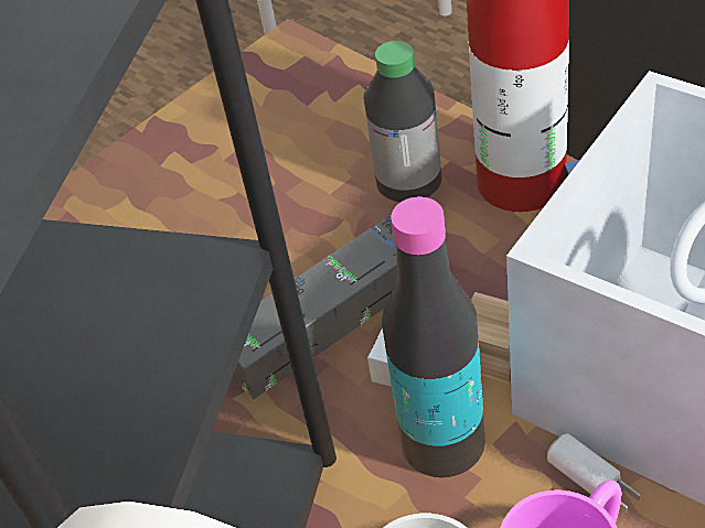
Input: How much distance separates the camera from the charger @ (585, 465) (centimetres)?
Output: 79
Input: How much distance separates the camera from the bottle @ (402, 126) (centimetres)?
Output: 94
Input: How much distance separates the camera from the spot at (695, 467) (centimetres)?
Output: 76
Input: How much distance separates the camera from the spot at (356, 245) (centimetres)?
Output: 93
Input: How much distance separates the camera from the spot at (574, 517) (centimetres)?
Output: 71
Input: How much distance separates the camera from the spot at (359, 105) (centimetres)?
Output: 110
Input: Depth estimate for the spot at (568, 433), please. (Unit: centimetres)
Output: 81
Input: How much distance separates the camera from the spot at (435, 507) (centimetres)?
Output: 81
